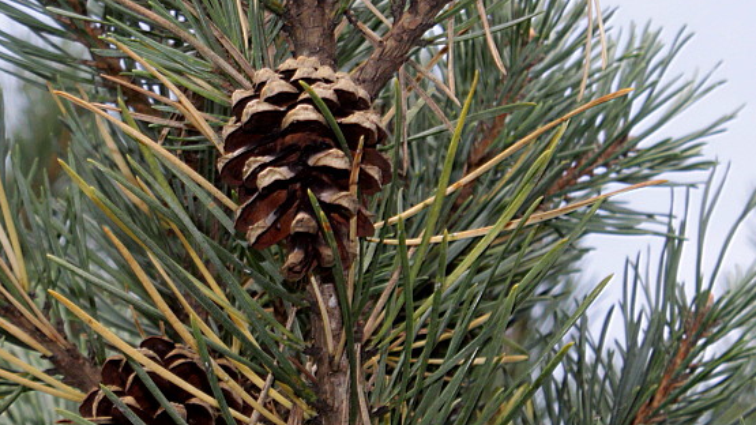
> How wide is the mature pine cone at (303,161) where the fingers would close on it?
About 38 mm across.
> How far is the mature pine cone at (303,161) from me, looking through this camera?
The depth is 416 mm.
